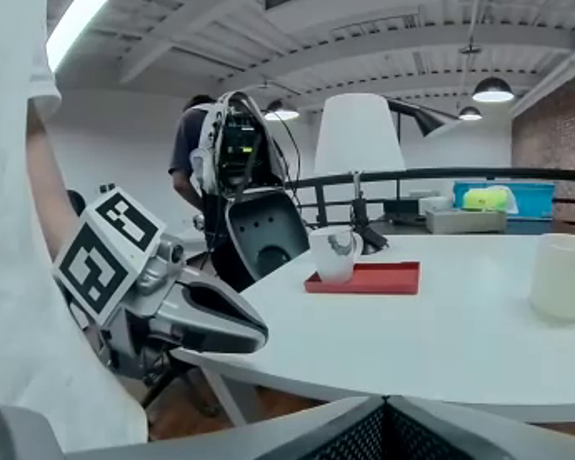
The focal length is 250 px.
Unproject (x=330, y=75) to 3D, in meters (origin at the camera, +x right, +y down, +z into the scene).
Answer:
(0.641, -2.981, 4.626)

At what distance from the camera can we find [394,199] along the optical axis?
1.20m

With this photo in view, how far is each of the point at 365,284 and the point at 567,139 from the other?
432.3 cm

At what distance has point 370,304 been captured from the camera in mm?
344

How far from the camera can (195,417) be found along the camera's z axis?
1202 mm

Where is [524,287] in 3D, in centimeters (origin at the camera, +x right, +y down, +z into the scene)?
(35.9, 8.0, 26.6)

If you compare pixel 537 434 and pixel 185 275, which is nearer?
pixel 537 434

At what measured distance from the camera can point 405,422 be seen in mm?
68

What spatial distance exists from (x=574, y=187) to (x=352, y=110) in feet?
12.36

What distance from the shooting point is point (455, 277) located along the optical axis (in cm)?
35.9

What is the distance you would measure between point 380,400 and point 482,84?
11.721 feet

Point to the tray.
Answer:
(379,279)

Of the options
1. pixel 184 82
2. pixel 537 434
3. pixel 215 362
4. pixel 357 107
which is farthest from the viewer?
pixel 184 82

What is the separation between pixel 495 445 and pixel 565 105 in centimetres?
470.8

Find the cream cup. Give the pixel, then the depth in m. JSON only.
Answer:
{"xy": [569, 275], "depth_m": 0.161}

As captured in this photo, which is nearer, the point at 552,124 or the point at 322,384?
the point at 322,384

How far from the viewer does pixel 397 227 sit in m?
0.83

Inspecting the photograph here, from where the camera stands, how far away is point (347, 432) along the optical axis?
0.07 m

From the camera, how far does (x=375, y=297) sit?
359mm
